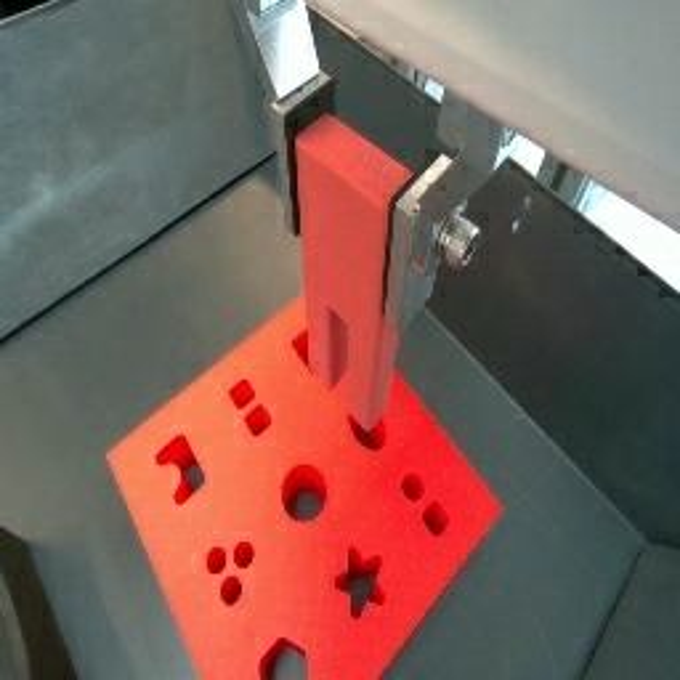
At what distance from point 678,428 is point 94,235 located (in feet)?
1.89

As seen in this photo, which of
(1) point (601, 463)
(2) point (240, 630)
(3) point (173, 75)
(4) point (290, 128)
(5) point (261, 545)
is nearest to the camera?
(4) point (290, 128)

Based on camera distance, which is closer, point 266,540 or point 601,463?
point 266,540

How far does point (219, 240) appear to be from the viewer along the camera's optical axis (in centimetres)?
50.6

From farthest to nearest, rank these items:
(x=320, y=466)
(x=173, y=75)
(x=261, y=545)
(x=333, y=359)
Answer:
(x=173, y=75) → (x=320, y=466) → (x=261, y=545) → (x=333, y=359)

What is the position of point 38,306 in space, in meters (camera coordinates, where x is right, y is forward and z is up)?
(-0.319, 0.445, 0.027)

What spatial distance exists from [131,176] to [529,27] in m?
0.51

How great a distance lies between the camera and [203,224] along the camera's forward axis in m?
0.52

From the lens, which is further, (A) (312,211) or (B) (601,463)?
(B) (601,463)

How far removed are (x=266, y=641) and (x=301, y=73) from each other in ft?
0.89

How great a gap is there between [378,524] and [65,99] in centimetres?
46.7

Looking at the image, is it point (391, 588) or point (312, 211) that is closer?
point (312, 211)

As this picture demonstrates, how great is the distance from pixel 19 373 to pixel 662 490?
1.980 ft

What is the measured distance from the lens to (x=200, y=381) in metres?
0.37

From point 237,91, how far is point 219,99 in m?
0.03

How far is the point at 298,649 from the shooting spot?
290 millimetres

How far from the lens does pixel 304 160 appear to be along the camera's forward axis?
127 millimetres

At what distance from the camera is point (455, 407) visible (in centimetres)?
42.2

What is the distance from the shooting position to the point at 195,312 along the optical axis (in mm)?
461

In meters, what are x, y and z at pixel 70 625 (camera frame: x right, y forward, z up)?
(-0.210, 0.328, -0.172)

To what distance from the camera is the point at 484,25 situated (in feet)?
0.23

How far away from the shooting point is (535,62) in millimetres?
66

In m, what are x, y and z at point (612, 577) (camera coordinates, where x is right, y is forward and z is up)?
(0.243, 0.357, -0.155)
